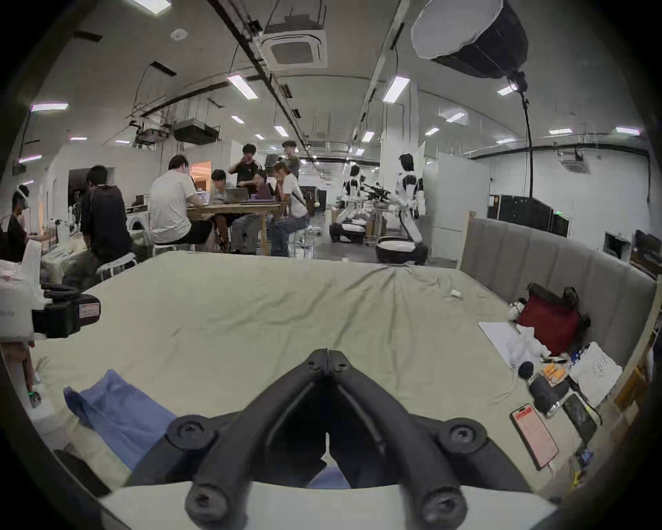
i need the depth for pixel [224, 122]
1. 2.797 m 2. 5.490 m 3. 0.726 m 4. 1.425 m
2. 5.490 m
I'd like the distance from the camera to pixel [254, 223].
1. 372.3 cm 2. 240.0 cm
2. 240.0 cm
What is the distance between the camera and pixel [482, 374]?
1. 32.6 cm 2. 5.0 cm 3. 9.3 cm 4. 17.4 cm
1. 32.6 cm
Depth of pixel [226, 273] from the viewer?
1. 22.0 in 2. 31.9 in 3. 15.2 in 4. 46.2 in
2. 31.9 in
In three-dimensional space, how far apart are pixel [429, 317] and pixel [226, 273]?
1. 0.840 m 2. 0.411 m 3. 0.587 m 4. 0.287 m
1. 0.840 m
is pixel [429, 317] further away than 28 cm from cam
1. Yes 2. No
1. Yes
